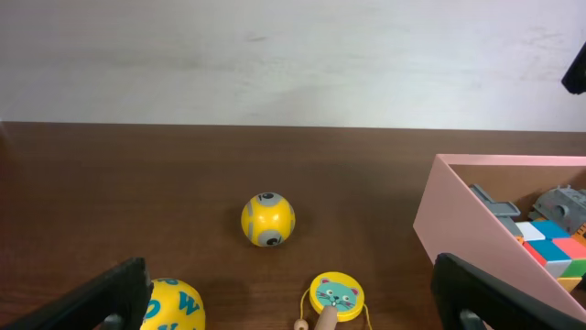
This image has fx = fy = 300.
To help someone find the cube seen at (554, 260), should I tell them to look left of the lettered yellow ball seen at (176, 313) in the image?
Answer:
no
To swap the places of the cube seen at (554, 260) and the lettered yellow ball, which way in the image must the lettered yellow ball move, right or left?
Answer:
right
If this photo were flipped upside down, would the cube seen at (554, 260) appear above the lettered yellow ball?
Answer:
no
